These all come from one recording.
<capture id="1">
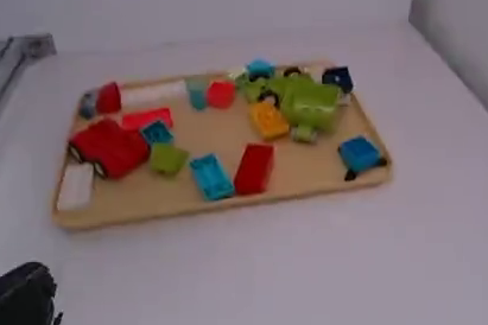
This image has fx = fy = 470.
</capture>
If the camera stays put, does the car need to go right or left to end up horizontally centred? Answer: right
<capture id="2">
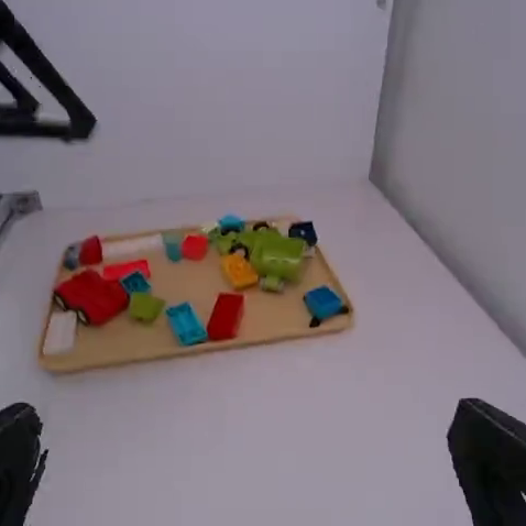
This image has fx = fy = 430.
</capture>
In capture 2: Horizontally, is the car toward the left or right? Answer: left
